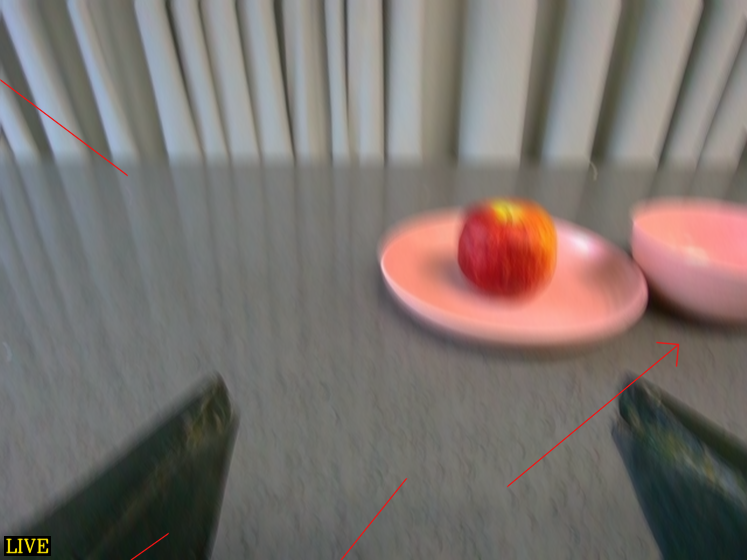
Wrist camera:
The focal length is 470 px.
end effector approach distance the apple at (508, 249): 0.205m.
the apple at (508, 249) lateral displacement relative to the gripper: 0.082m to the right.
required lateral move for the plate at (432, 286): Right.
